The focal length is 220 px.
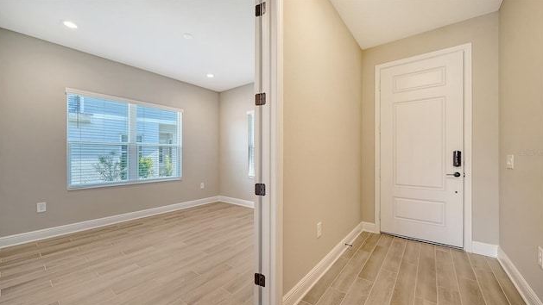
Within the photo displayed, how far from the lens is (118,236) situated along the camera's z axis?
119 inches

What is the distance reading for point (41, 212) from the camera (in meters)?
2.92

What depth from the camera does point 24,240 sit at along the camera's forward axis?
2783mm

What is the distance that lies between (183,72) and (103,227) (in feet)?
9.81

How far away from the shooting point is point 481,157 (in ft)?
8.07

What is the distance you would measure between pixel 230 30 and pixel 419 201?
3319 mm

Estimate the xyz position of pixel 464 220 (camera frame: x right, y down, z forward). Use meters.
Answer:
(2.28, 0.81, 2.55)

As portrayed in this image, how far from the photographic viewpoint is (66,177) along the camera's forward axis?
123 inches

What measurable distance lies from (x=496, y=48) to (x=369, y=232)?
2653mm

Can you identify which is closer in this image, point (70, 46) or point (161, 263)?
point (161, 263)

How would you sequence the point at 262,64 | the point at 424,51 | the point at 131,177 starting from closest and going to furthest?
the point at 262,64 < the point at 424,51 < the point at 131,177

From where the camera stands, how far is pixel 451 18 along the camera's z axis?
2.54 meters

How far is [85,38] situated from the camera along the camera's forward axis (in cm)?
290

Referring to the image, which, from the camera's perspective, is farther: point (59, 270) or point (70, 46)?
point (70, 46)

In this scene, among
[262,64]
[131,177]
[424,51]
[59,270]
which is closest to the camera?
[262,64]

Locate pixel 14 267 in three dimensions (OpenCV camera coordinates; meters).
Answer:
(-2.65, 1.19, 2.21)

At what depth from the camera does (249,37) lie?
2.97m

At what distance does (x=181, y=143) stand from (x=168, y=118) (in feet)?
1.90

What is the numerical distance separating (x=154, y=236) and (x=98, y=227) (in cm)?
109

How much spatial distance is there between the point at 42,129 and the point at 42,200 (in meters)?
0.97

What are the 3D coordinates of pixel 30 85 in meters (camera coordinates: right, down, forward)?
(-3.20, -0.89, 2.85)

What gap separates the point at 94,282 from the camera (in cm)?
197

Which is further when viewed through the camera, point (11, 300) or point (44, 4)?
point (44, 4)
